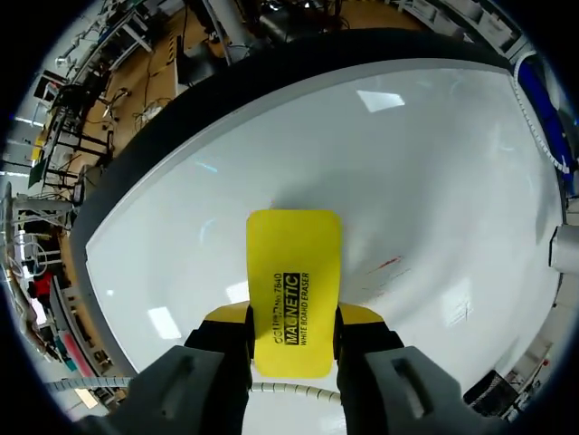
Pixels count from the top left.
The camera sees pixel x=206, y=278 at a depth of 13 cm.
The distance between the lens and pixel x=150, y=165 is 14 cm.
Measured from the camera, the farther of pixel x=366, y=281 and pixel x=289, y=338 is pixel x=366, y=281.
